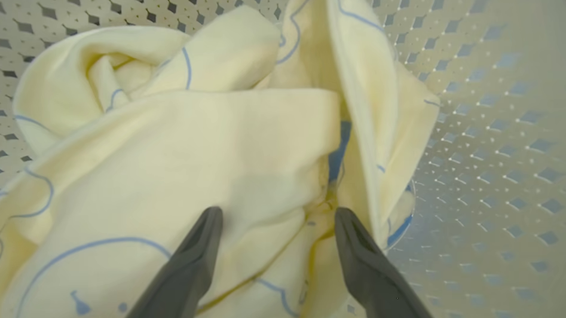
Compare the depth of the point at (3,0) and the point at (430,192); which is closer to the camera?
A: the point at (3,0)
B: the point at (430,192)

A

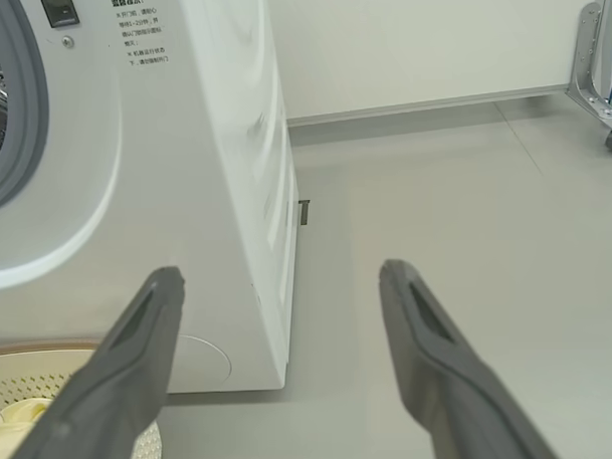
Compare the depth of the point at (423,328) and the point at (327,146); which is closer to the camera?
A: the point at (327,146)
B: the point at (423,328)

B

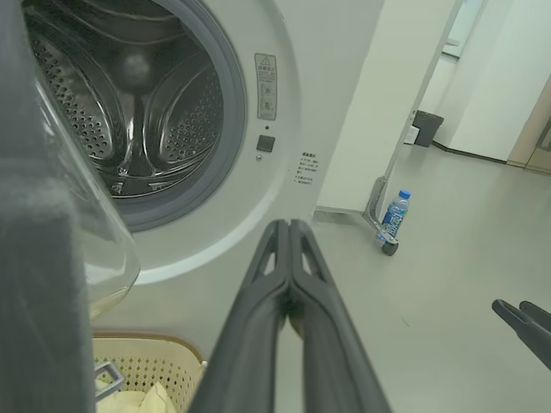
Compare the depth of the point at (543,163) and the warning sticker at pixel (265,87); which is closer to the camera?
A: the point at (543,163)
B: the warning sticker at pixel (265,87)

B

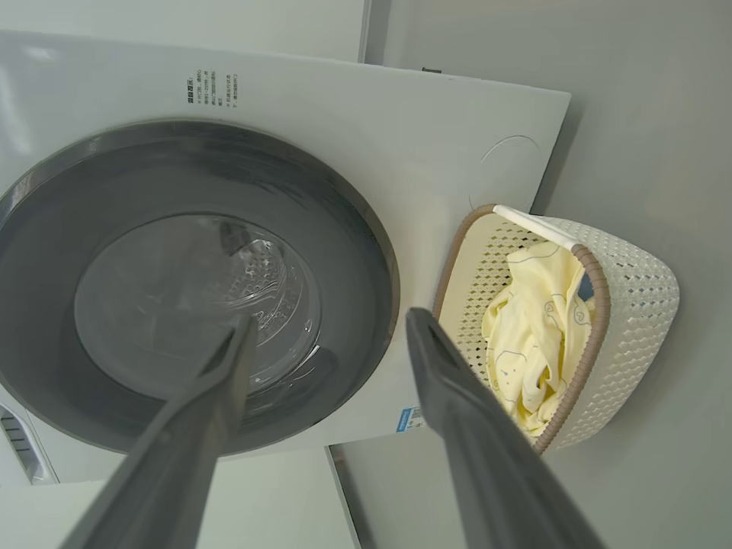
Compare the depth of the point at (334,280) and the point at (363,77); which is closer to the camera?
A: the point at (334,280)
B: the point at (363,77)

B

